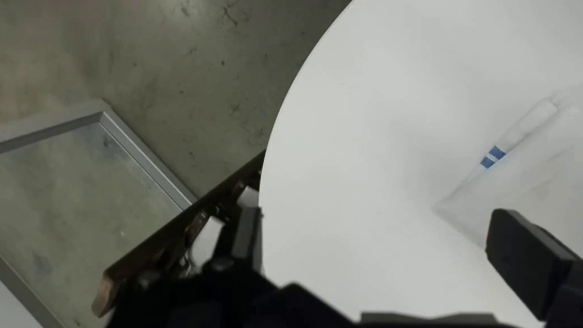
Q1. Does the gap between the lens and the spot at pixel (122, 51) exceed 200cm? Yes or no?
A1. No

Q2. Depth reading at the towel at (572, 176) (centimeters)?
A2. 41.9cm

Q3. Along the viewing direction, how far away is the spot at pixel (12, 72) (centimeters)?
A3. 198.7cm

